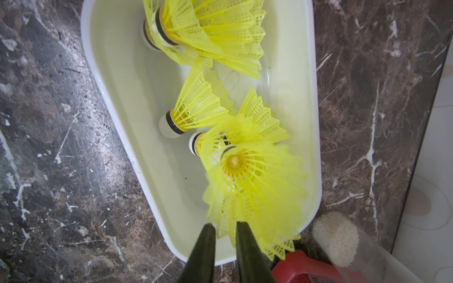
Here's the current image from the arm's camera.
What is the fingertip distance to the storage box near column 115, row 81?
128 mm in a straight line.
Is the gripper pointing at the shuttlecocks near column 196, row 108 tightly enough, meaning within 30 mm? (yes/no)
No.
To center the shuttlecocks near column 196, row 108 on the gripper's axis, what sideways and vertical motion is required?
You'd move 27 mm to the left and 49 mm up.
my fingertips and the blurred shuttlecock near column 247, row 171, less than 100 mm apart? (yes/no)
Yes.
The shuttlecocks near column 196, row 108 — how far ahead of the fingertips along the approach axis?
Roughly 75 mm ahead of the tips.
